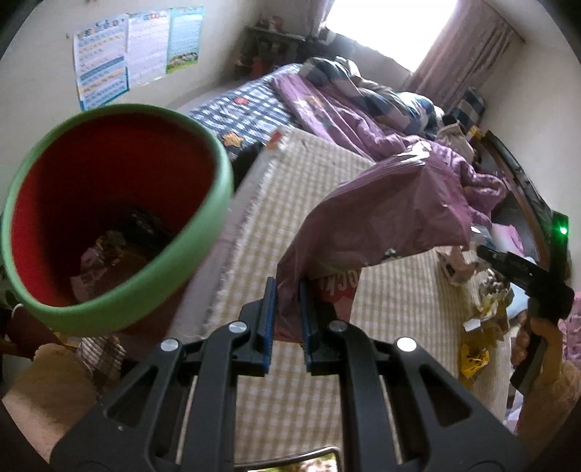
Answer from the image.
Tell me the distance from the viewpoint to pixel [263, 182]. 25.1 cm
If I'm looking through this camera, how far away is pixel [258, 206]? 23.1 cm
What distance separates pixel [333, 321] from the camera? 7.9 cm
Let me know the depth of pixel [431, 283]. 24.5 cm
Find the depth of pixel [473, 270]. 23.4 cm
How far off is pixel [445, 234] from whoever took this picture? 6.8 cm
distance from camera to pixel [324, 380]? 15.3 cm
